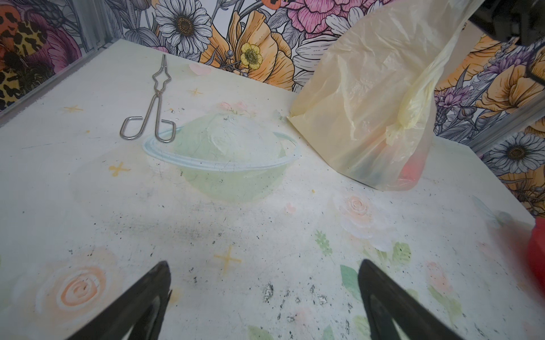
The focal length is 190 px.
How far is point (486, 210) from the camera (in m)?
0.458
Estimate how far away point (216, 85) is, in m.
0.448
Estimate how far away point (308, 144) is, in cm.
41.5
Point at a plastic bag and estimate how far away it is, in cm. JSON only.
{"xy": [362, 105], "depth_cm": 30.6}
